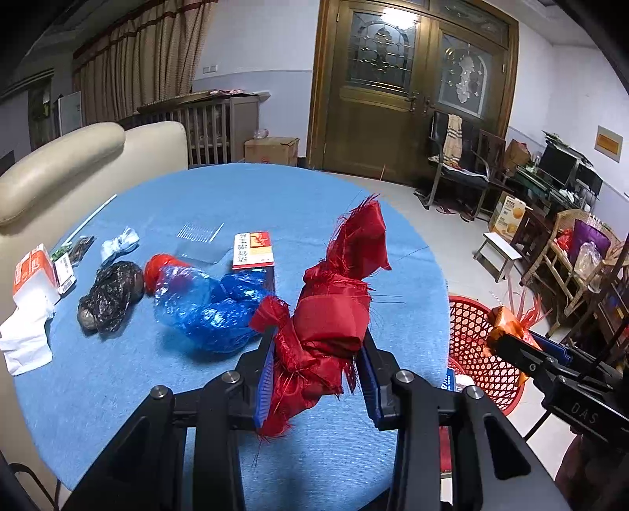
Question: please estimate depth for point [444, 320]
Tell me briefly.
Answer: 0.9 ft from the camera.

Question: Quick one: depth of point [259, 103]? Answer in a sentence.
Answer: The camera is 6.8 ft from point [259, 103].

Question: Is point [230, 239] more distant from the camera than 2.5 ft? Answer yes or no.
Answer: No

Question: Estimate how far from the lens point [254, 154] is. Answer in a sentence.
Answer: It's roughly 6.7 ft from the lens.

